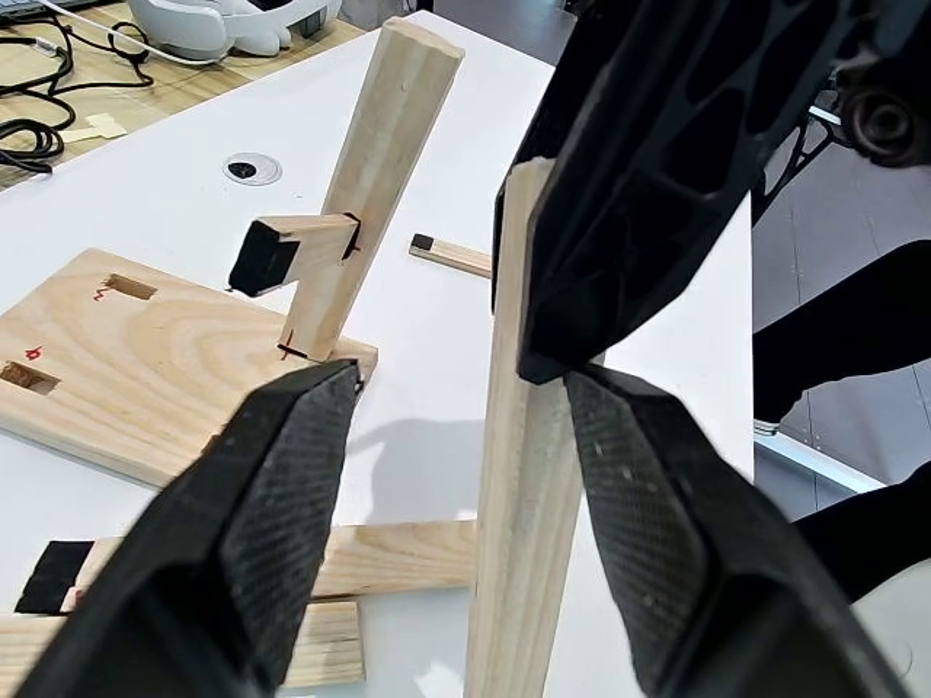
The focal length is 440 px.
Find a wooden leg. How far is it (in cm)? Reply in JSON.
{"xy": [415, 64], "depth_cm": 20.3}
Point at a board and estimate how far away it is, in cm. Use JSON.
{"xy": [131, 362], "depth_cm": 28.9}
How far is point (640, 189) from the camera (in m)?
0.069
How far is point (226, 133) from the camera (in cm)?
49.8
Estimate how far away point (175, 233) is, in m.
0.395
